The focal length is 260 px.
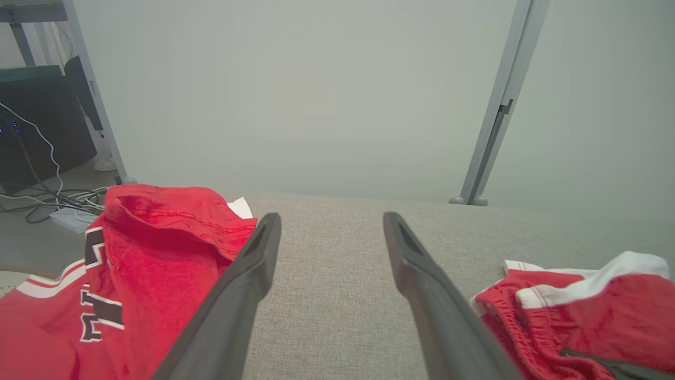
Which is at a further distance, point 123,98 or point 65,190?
point 65,190

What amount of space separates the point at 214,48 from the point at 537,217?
2.385ft

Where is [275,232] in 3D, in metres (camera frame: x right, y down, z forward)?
(-0.023, 0.011, 0.095)

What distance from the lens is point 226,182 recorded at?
74.7 cm

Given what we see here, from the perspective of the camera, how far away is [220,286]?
0.069m

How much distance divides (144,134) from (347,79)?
56.2cm

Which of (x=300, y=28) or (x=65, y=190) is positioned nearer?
(x=300, y=28)

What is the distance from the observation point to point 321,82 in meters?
0.605

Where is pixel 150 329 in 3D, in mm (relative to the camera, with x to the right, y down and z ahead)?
(-129, 86, 172)

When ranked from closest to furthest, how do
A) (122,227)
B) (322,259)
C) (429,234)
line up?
(122,227), (322,259), (429,234)

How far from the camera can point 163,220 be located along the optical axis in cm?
23.1

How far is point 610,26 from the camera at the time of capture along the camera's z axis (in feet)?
1.679

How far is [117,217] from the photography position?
19.5 cm

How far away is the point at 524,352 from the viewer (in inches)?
6.77

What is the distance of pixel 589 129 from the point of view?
62.2cm

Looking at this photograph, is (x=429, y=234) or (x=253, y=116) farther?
(x=253, y=116)

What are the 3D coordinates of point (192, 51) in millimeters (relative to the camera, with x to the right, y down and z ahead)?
(-334, -350, 581)

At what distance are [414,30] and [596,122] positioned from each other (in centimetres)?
51.1

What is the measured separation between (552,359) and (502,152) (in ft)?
2.081

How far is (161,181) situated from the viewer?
75.7 cm

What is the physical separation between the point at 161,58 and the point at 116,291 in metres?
0.628

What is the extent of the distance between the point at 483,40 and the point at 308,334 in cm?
66.4

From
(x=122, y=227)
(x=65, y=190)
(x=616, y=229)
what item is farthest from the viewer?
(x=65, y=190)
